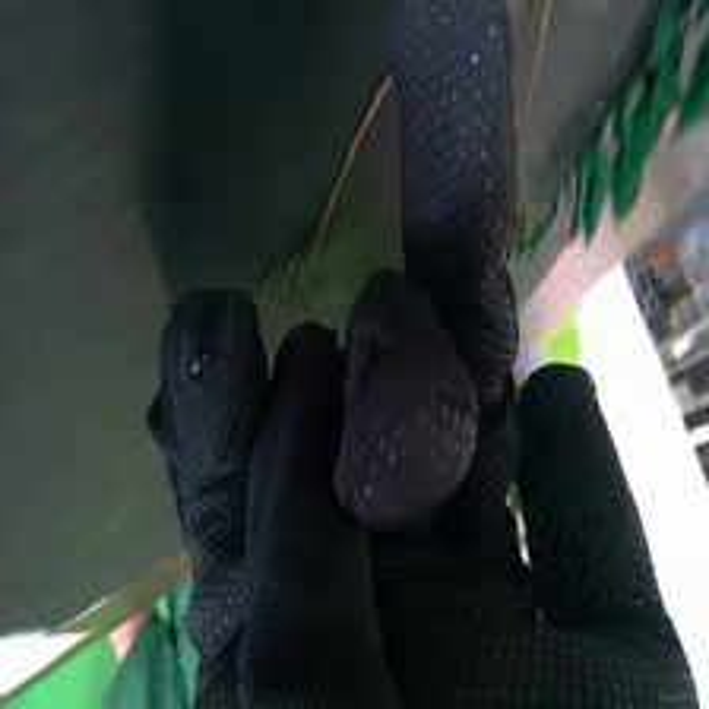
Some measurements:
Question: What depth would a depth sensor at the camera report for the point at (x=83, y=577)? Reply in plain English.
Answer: The depth is 0.242 meters.

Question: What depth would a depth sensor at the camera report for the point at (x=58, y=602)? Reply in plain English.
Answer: The depth is 0.249 meters.

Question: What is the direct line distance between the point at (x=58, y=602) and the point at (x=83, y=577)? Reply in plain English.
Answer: Estimated: 0.027 meters.

